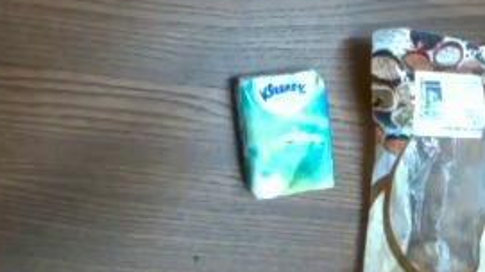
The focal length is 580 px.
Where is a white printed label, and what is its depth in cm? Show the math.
Position in the image: (451, 92)
Edge pixels: (448, 137), (451, 74)
Size in pixels = √((451 - 448)² + (137 - 74)²) = 63 px
Physical size ≈ 4.1 cm
Depth = focal length · physical size / size in pixels = 580 · 4.1 / 63 = 37.7 cm
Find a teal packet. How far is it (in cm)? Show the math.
Position in the image: (283, 101)
Edge pixels: (280, 75), (292, 194)
Size in pixels = √((292 - 280)² + (194 - 75)²) = 120 px
Physical size ≈ 7.4 cm
Depth = focal length · physical size / size in pixels = 580 · 7.4 / 120 = 35.8 cm
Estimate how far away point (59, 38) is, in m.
0.367
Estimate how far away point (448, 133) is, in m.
0.383
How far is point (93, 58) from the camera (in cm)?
37.0
